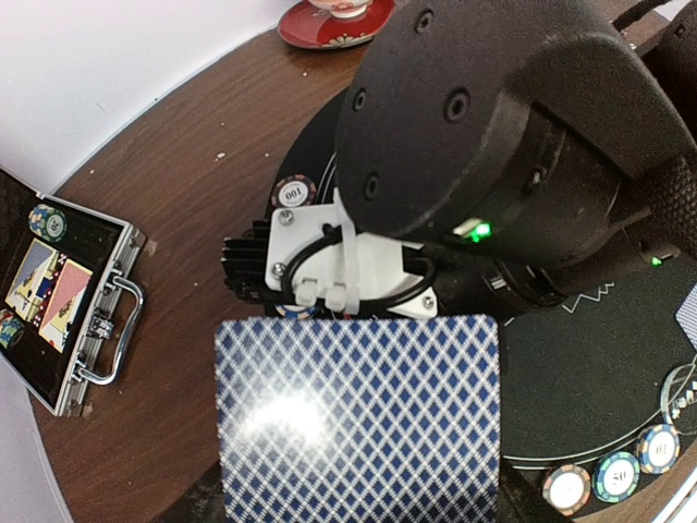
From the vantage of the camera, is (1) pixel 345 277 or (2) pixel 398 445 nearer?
(2) pixel 398 445

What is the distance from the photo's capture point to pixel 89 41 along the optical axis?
30.8cm

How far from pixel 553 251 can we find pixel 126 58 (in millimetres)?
526

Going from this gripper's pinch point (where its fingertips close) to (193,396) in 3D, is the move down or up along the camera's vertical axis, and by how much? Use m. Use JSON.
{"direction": "down", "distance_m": 0.051}

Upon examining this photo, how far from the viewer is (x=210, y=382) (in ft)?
0.908

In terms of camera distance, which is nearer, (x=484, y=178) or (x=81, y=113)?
(x=484, y=178)

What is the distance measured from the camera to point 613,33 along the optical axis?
3.8 centimetres

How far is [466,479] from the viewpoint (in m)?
0.067

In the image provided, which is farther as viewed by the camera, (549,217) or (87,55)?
(87,55)

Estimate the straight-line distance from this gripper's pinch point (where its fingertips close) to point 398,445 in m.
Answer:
0.031

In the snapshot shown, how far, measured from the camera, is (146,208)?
350 millimetres

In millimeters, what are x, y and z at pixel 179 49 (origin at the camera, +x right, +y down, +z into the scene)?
(-245, -305, 399)

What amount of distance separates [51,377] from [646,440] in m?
0.532

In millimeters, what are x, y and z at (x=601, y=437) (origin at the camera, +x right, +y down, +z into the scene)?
(185, 125, 217)

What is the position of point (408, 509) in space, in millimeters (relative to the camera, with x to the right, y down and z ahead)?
(11, 50, 66)

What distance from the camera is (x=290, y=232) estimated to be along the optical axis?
0.154 meters

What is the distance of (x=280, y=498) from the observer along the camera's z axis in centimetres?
6.6

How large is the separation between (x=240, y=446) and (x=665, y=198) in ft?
0.378

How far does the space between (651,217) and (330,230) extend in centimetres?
11.7

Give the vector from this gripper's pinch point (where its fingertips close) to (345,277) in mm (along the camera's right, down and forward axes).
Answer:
(-6, -51, 51)

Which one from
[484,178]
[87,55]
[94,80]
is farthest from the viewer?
[94,80]

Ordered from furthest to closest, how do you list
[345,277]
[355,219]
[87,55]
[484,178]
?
[87,55], [345,277], [355,219], [484,178]

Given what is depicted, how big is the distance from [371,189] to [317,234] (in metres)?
0.077

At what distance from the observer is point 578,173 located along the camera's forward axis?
0.065 meters

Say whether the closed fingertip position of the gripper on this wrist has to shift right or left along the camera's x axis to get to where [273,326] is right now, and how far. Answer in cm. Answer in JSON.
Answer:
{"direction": "left", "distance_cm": 1.8}

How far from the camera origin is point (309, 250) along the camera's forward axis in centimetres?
14.7

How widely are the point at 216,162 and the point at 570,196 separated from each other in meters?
0.360
